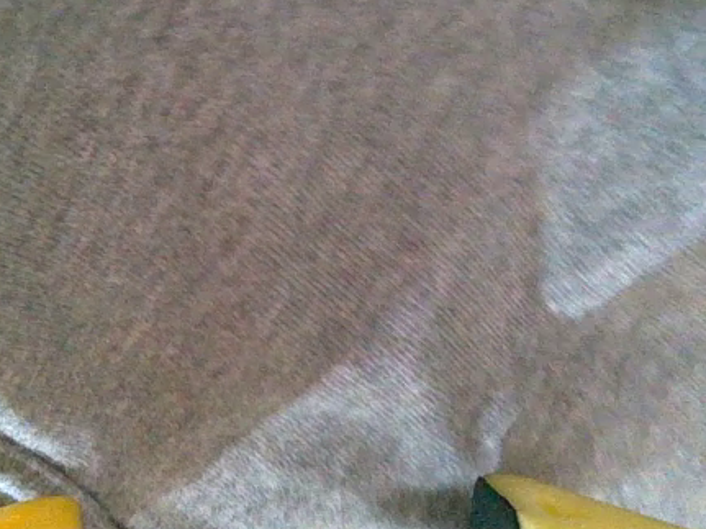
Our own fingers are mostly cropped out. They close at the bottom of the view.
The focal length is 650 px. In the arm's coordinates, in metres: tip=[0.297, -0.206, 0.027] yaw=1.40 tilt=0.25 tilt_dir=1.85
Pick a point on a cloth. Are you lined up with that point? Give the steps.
Cloth: at (238, 213)
Spot straight below the gripper: (269, 497)
Gap right in the picture: about -0.002 m
Gap up in the picture: about 0.042 m
Picture right, in the arm's axes = (cos(yaw), sin(yaw)) = (cos(1.40), sin(1.40)) = (0.170, 0.985)
Picture up, in the arm's axes = (-sin(yaw), cos(yaw)) = (-0.985, 0.170)
Move = gap right * picture right + gap up * picture up = -0.002 * (0.170, 0.985) + 0.042 * (-0.985, 0.170) = (-0.042, 0.005) m
New position = tip + move = (0.297, -0.206) + (-0.042, 0.005) = (0.255, -0.201) m
Length of the move = sqrt((-0.042)^2 + 0.005^2) = 0.042 m
Lined up (within 0.02 m)? 0.042 >= 0.02, so no
